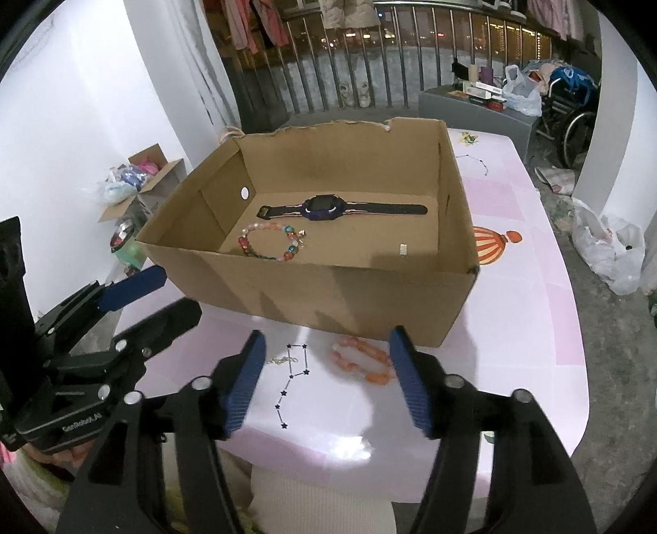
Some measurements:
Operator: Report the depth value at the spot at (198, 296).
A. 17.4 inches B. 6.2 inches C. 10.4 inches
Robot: C. 10.4 inches
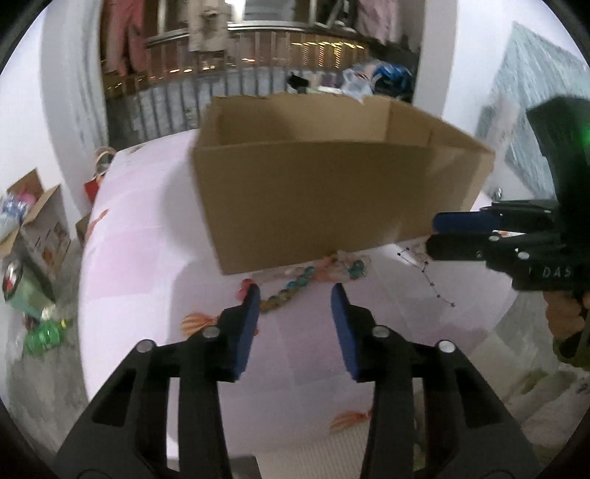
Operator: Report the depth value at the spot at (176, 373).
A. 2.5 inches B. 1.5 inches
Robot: A. 2.5 inches
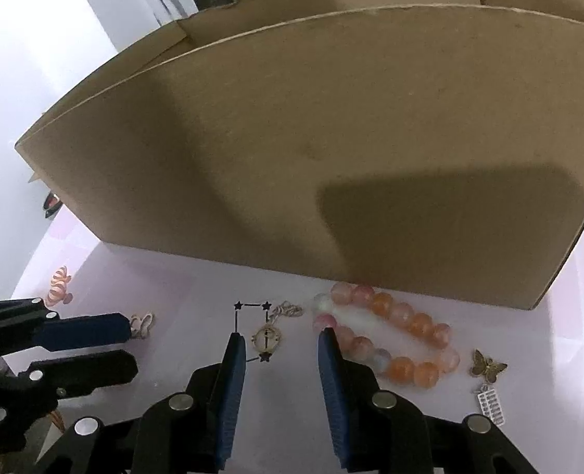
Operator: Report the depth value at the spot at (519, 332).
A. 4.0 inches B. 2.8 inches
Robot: A. 4.0 inches
